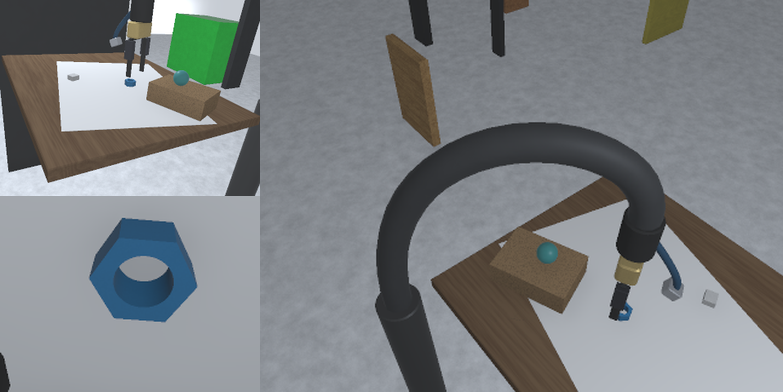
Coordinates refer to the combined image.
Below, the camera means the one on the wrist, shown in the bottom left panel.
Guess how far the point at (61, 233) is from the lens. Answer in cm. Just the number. 12.7
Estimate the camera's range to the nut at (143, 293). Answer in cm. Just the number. 13.0
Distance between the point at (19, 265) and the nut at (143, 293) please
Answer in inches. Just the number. 2.0
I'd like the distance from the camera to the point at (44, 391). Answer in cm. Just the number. 17.5
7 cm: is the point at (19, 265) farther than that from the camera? Yes.
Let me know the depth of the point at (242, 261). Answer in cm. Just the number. 13.0
